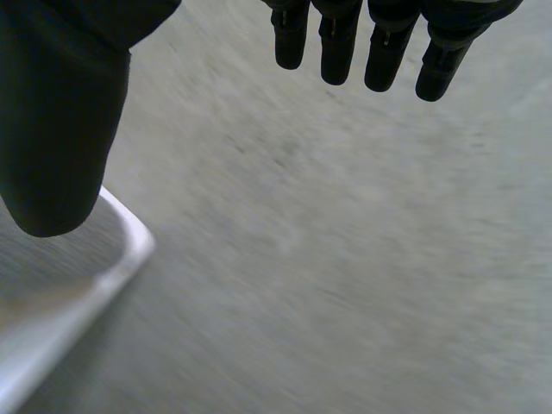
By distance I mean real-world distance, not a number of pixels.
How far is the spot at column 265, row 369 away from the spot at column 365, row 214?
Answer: About 14.2 inches.
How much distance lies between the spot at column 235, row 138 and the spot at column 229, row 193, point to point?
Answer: About 3.7 inches.
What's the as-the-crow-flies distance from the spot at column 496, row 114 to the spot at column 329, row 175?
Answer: About 12.5 inches.
